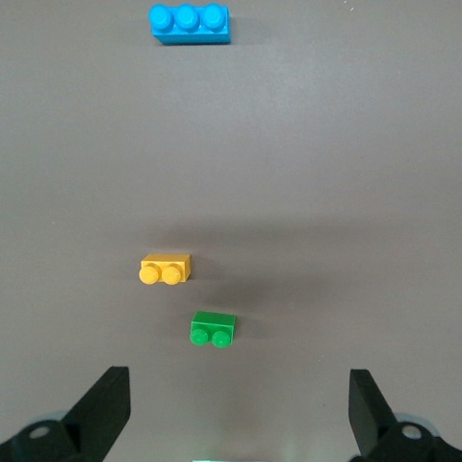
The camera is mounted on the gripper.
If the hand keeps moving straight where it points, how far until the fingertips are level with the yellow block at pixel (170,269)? 35.1 centimeters.
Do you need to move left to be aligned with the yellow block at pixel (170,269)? Yes.
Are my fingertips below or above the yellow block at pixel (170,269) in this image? Below.
